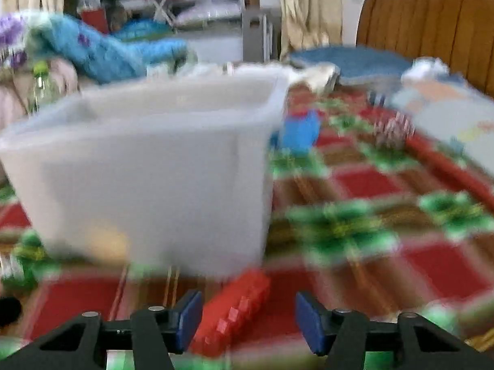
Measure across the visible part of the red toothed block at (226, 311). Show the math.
Actual span ≈ 2.9 cm
Edge pixels: (210, 299), (245, 326)
Span in the image = sqrt((245 - 210)^2 + (326 - 299)^2) = 44 px
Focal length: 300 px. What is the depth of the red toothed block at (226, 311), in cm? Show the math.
Distance = focal length * actual span / span in the image = 300 * 2.9 / 44 = 19.8 cm
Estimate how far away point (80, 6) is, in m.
1.748
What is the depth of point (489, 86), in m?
0.601
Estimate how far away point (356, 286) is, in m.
0.228
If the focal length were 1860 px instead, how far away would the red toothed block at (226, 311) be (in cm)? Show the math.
Distance = focal length * actual span / span in the image = 1860 * 2.9 / 44 = 122.6 cm
